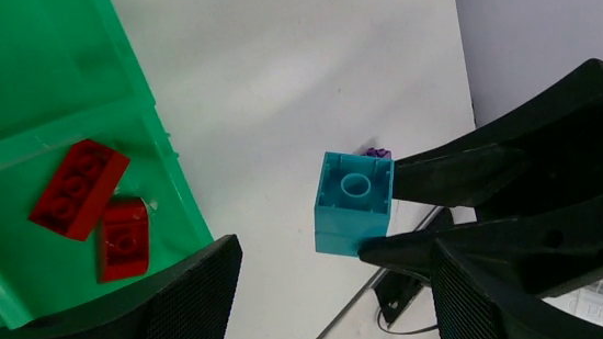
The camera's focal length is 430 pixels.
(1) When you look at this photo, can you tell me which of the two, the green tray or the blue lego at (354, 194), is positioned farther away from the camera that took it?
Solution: The green tray
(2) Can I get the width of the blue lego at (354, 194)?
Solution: Approximately 31 mm
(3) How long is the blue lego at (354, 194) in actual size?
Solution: Approximately 45 mm
